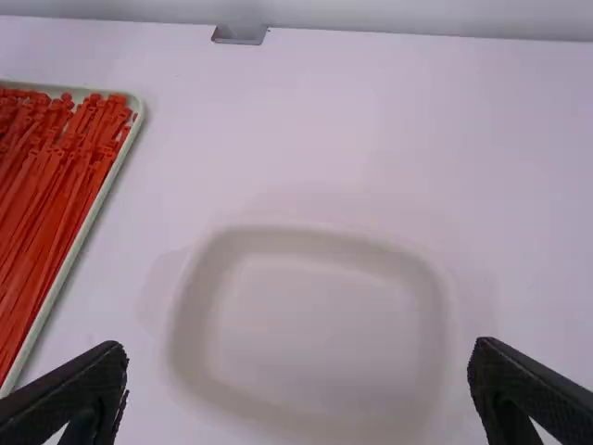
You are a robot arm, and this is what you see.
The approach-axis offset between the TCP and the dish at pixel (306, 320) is 146 mm.
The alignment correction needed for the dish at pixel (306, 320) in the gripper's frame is 5 mm right and 110 mm down.
